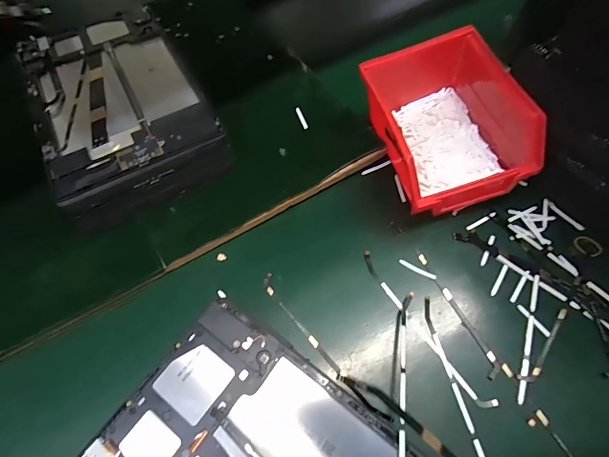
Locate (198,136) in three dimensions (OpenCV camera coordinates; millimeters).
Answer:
(-95, -81, 314)

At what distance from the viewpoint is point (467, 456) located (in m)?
0.25

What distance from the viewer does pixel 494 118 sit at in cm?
32.8

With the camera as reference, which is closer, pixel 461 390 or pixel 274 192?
pixel 461 390

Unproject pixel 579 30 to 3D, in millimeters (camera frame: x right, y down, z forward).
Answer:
(190, -137, 259)

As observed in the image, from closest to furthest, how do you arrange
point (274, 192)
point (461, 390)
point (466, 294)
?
point (461, 390) < point (466, 294) < point (274, 192)

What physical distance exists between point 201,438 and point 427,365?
16.7 centimetres

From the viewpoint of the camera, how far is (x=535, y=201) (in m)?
0.35

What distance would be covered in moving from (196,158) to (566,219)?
1.097ft

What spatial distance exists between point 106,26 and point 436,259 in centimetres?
43.5

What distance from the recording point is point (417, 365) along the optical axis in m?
0.28

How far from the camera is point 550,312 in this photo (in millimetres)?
290

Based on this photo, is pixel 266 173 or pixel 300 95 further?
pixel 300 95

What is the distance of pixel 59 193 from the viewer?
0.29 m

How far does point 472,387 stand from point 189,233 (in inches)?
10.01

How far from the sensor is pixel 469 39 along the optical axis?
1.084ft

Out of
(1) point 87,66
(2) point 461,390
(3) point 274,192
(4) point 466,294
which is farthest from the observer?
(1) point 87,66

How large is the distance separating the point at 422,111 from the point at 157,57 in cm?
28.4

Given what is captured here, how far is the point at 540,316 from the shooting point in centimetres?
28.9

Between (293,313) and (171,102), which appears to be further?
(171,102)

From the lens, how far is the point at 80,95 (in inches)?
13.57

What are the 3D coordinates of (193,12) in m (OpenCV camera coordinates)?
(-0.154, -0.298, 0.491)

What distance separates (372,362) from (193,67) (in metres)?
0.38
